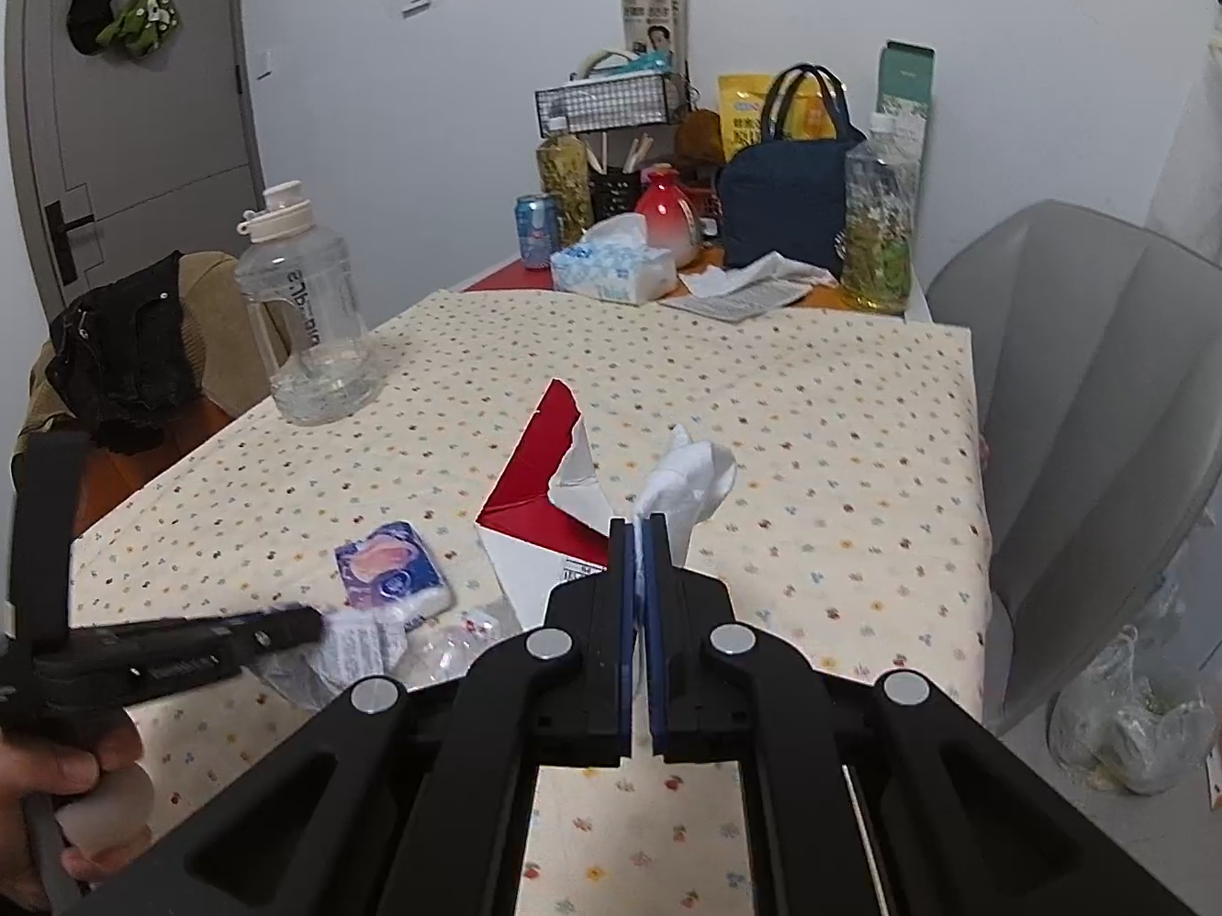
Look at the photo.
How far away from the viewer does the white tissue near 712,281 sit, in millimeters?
729 millimeters.
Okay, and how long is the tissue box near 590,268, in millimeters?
159 millimeters.
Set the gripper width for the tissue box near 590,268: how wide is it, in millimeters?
70 millimeters.
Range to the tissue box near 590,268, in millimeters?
683 millimeters.
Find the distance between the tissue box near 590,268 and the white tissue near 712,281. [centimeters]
16.4 centimeters.
